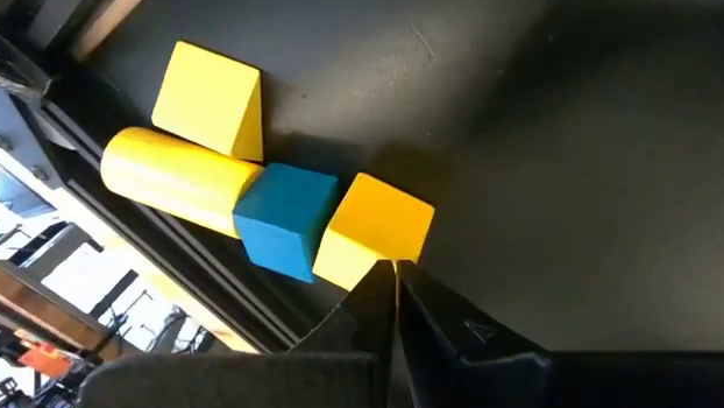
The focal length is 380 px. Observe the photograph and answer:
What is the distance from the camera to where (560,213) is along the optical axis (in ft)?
0.36

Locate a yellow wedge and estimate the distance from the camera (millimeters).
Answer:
(210, 98), 117 millimeters

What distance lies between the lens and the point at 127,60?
0.442 feet

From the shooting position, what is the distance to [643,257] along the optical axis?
4.31 inches

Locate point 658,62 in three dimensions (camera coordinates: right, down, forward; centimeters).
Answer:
(5.9, -2.8, 7.5)

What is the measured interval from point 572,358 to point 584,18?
70 mm

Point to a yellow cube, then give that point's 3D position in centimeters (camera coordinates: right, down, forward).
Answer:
(378, 225), at (0.5, 0.7, 11.7)

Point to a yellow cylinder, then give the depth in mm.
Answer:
(171, 180), 133 mm

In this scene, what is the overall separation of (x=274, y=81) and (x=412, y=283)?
7.4 cm

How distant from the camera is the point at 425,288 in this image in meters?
0.08

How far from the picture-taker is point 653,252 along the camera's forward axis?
107 millimetres

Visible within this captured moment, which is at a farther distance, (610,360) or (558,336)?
(558,336)

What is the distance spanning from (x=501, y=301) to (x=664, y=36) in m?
0.11

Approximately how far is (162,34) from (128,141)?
1.66 inches

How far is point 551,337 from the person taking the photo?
0.510 ft

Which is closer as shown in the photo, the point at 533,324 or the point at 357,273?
the point at 357,273

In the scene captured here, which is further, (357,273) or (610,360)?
(357,273)

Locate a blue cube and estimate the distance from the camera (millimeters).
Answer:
[285,218], 123 millimeters

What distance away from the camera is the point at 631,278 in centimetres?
11.7

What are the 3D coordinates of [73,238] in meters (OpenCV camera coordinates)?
(-0.942, 0.113, 1.215)

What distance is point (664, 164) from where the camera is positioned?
0.290ft
